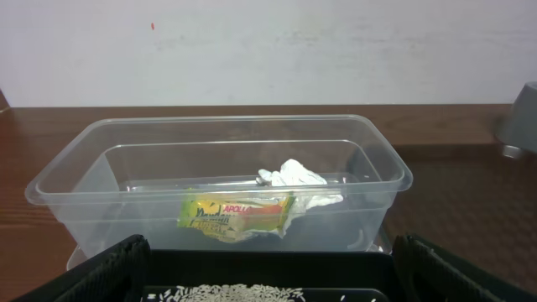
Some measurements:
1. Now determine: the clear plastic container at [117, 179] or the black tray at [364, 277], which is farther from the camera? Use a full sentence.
Measured from the camera, the farther of the clear plastic container at [117, 179] and the black tray at [364, 277] is the clear plastic container.
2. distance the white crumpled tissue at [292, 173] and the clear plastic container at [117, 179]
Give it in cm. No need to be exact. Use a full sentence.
The white crumpled tissue at [292, 173] and the clear plastic container at [117, 179] sit about 22 cm from each other.
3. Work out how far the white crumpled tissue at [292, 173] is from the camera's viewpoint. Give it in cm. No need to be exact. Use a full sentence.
The range from the camera to the white crumpled tissue at [292, 173] is 33 cm.
